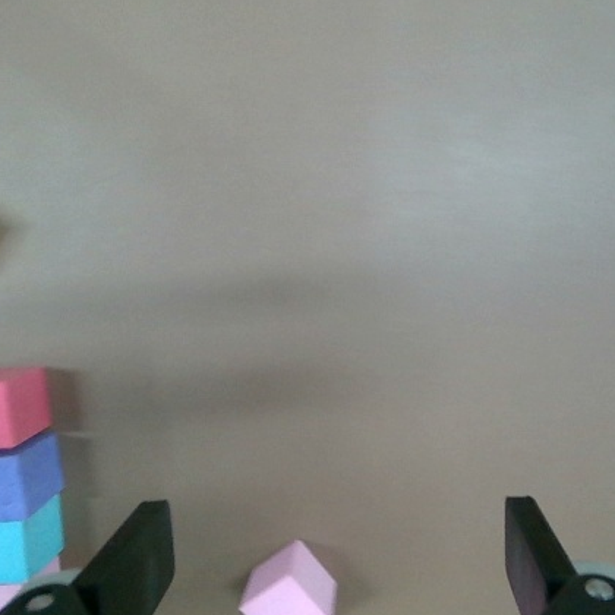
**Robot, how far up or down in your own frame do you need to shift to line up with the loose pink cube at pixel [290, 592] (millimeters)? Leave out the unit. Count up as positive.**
-243

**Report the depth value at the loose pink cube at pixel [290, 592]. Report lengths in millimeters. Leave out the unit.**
509

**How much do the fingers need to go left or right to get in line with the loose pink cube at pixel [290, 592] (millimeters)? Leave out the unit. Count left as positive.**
66

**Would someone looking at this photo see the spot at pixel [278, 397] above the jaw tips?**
yes

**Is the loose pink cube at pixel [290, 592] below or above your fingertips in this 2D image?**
below

